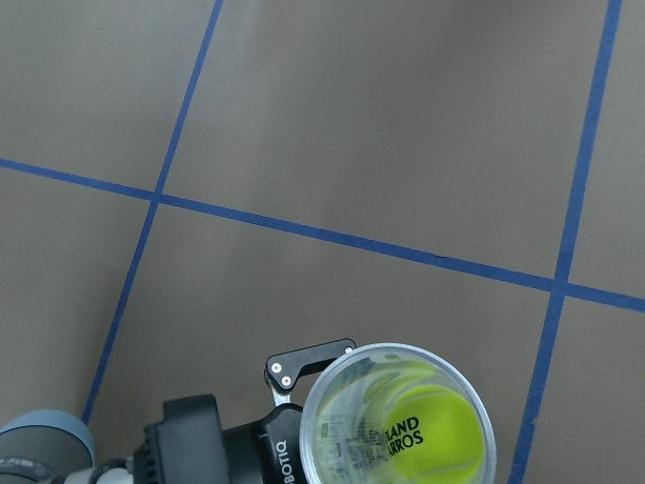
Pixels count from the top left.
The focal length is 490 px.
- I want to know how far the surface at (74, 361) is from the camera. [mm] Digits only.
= 517
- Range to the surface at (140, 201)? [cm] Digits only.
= 53.0
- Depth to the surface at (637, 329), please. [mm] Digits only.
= 351
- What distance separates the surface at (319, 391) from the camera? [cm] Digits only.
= 22.5
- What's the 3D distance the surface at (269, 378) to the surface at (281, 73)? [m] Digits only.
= 0.330
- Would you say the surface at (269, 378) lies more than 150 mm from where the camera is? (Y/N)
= Y
